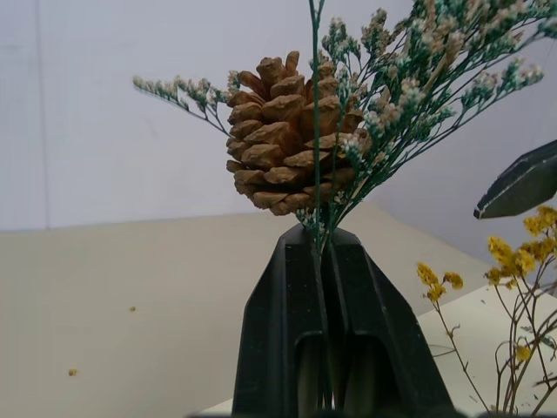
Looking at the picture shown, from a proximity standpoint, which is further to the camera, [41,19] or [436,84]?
[41,19]

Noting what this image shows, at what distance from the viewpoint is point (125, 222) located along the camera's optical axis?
0.582 metres

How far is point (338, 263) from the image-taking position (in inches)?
2.93

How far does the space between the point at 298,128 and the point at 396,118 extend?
1.02 inches

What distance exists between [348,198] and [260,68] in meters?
0.051

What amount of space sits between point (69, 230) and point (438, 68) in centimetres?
59.2

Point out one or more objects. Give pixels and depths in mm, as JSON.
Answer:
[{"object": "pine cone", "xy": [283, 134], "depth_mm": 91}]

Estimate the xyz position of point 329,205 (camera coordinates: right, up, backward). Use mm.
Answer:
(12, 1, -86)

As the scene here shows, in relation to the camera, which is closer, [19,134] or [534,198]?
[534,198]

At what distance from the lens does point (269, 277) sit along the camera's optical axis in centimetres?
7.5

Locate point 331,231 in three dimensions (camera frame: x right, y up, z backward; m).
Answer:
(0.012, -0.005, -0.082)

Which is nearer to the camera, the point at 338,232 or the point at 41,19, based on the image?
the point at 338,232

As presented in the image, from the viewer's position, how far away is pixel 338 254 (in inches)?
3.02

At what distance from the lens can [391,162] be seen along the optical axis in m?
0.081

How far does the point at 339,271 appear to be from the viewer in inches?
2.86

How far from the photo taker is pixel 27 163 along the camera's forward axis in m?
0.463

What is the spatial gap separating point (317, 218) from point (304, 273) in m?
0.017

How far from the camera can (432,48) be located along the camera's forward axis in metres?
0.084
